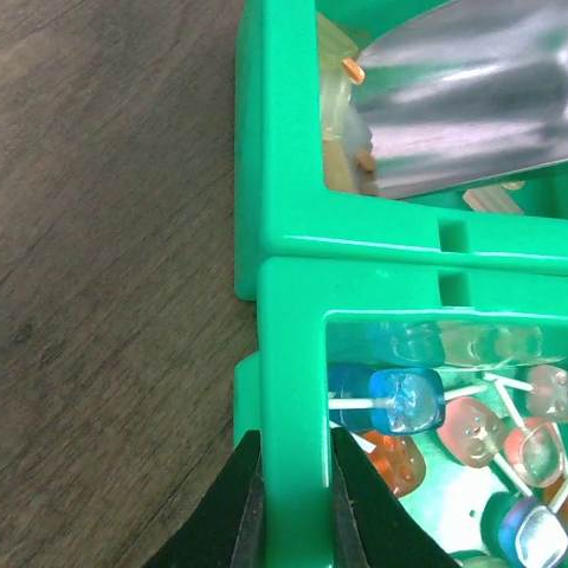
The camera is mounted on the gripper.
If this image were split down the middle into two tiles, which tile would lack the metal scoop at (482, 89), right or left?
left

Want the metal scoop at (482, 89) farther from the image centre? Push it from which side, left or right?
left

